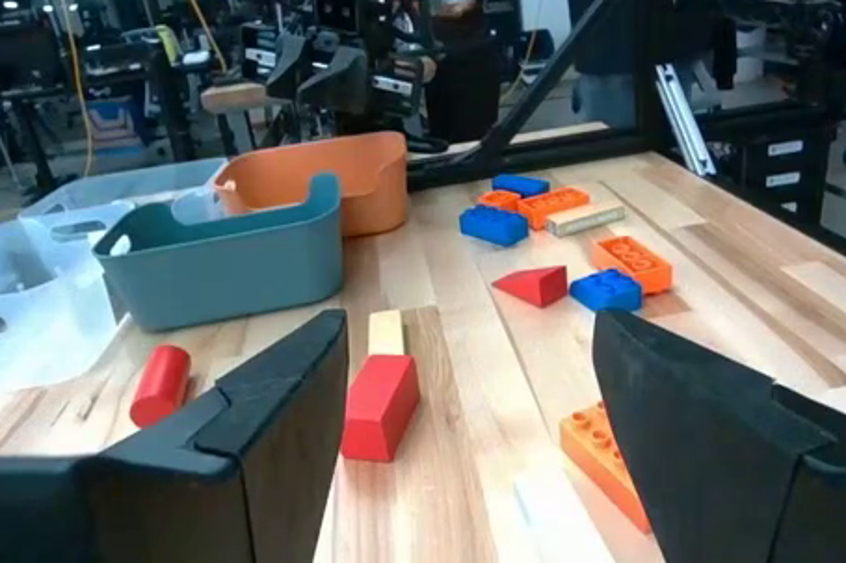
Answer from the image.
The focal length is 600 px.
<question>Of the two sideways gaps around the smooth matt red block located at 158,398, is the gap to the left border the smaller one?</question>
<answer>Yes.</answer>
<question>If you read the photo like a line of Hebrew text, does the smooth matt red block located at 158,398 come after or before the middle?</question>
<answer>After.</answer>
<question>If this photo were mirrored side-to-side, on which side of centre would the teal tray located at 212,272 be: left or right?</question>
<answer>Right.</answer>
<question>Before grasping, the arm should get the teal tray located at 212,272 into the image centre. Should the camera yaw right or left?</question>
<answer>Left.</answer>
